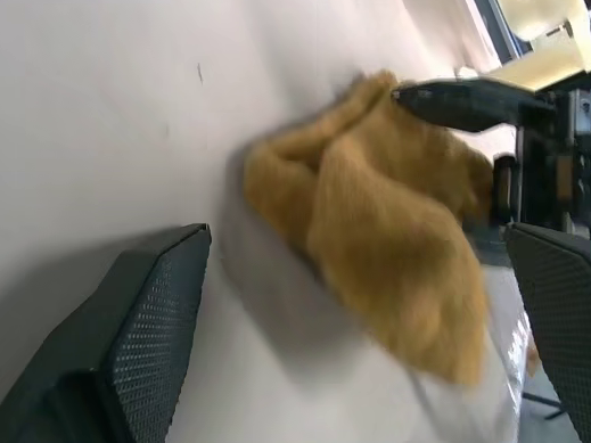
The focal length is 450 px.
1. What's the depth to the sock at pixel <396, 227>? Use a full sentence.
The depth of the sock at pixel <396, 227> is 4.5 inches.
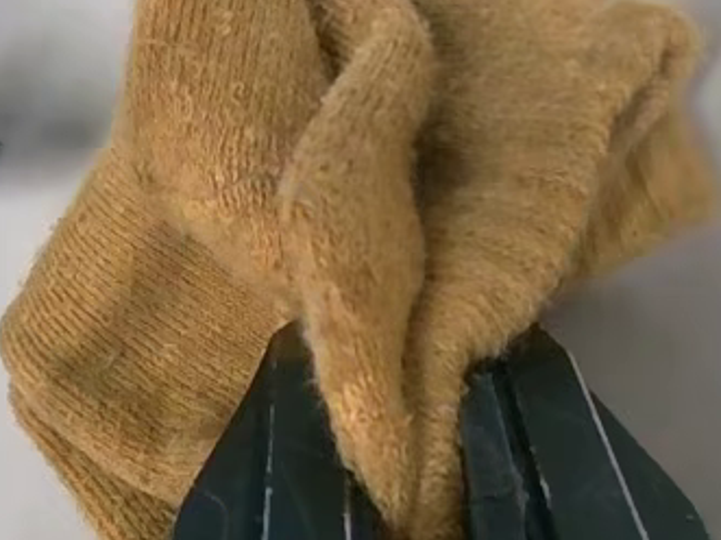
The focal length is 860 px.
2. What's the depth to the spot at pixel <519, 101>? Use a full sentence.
The depth of the spot at pixel <519, 101> is 3.4 inches.
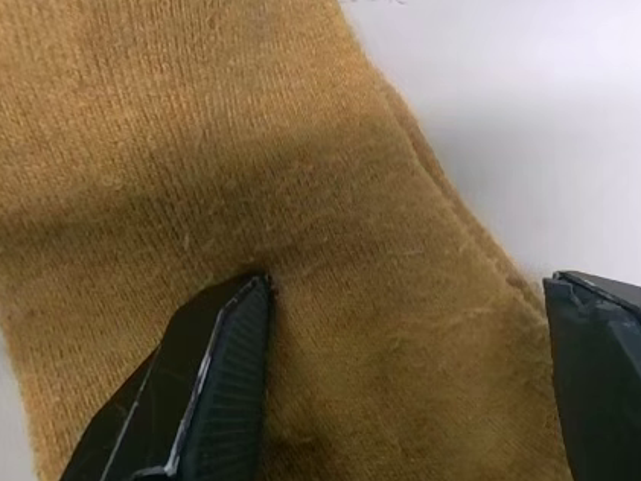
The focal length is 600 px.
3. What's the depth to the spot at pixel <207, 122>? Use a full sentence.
The depth of the spot at pixel <207, 122> is 3.9 inches.
